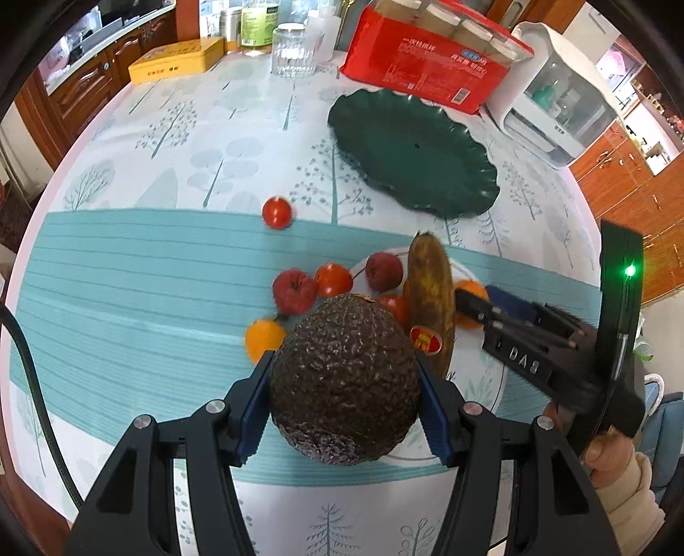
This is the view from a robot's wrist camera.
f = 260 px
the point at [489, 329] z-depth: 0.14 m
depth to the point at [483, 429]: 0.06 m
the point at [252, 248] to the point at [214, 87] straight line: 0.32 m
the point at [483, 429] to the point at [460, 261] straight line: 0.23 m
